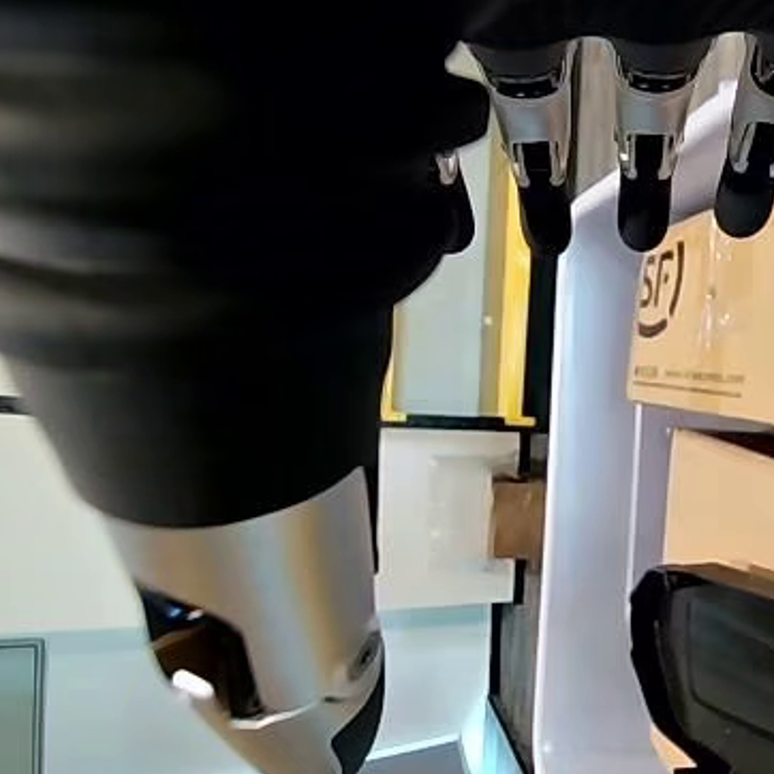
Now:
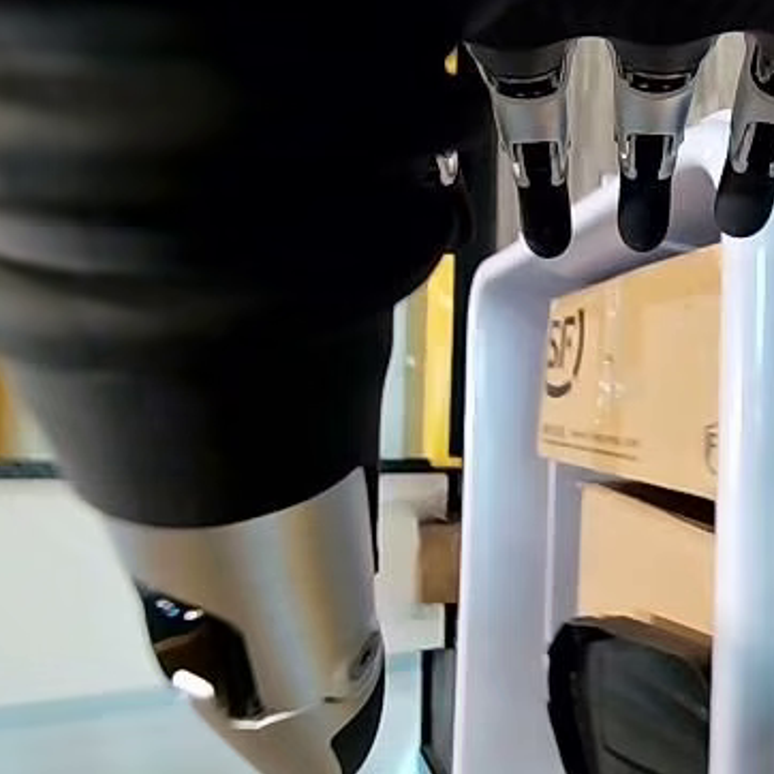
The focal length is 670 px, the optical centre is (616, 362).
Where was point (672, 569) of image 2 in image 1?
[771, 517]
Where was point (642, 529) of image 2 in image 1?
[737, 476]
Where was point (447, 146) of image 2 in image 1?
on the gripper
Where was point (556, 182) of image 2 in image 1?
on the gripper
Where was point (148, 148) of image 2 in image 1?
on the gripper
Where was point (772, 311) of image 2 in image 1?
out of view
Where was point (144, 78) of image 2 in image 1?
on the gripper
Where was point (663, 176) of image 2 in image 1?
on the gripper
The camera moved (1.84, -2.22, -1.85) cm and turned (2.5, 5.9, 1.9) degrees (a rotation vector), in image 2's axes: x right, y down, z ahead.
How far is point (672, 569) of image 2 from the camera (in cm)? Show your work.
Match in image 1: (771, 517)
Lens distortion: small
Without the rotation = (771, 517) rotated by (-2.5, -5.9, -1.9) degrees = (706, 541)
Shift in x = 706 − 672 = 34 px
Pixels from centre = 706 − 616 = 90 px
Depth = (focal length × move right − pixels from centre × move ahead) / shift = (670 × 1.84 − 90 × (-1.85)) / 34 = (1232.8 − (-166.5)) / 34 = 1399.3 / 34 = 41.2 cm
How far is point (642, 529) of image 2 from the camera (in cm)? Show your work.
Match in image 1: (737, 476)
Lens distortion: small
Without the rotation = (737, 476) rotated by (-2.5, -5.9, -1.9) degrees = (672, 502)
Shift in x = 672 − 642 = 30 px
Pixels from centre = 672 − 616 = 56 px
Depth = (focal length × move right − pixels from centre × move ahead) / shift = (670 × 1.84 − 56 × (-1.85)) / 30 = (1232.8 − (-103.6)) / 30 = 1336.4 / 30 = 44.5 cm
